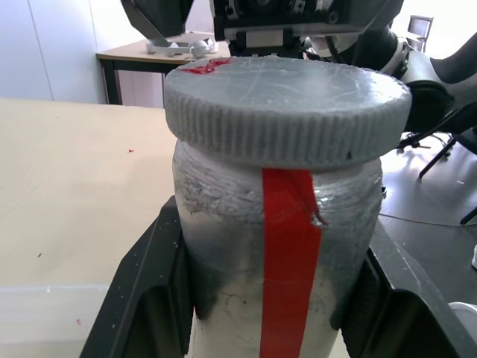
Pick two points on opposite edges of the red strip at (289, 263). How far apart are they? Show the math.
True size ≈ 1.0 cm
Opposite edges: (264, 263), (316, 264)
Size in the image = √((316 - 264)² + (264 - 263)²) = 52 px
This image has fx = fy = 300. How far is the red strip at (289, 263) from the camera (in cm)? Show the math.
Depth = focal length × true size / size in the image = 300 × 1.0 / 52 = 5.8 cm
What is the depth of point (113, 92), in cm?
115.1
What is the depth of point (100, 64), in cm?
106.9
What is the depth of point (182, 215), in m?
0.06
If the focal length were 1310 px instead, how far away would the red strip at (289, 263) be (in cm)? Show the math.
Depth = focal length × true size / size in the image = 1310 × 1.0 / 52 = 25.2 cm
